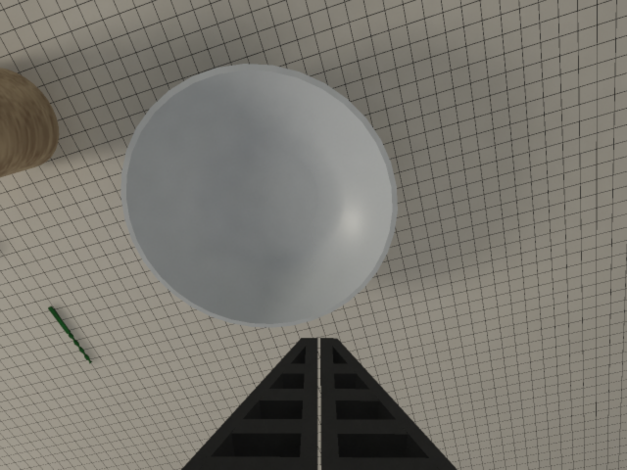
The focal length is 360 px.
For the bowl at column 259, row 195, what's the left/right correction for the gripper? left by 0.040 meters
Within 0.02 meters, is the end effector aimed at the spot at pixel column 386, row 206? nope
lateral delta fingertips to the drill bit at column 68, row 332 left by 0.199 meters
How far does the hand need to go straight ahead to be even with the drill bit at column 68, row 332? approximately 0.143 meters
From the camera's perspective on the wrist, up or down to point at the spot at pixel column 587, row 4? up
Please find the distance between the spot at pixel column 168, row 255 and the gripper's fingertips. approximately 0.160 meters
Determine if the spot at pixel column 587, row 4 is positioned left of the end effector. nope
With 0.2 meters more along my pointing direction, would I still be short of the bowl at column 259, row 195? nope
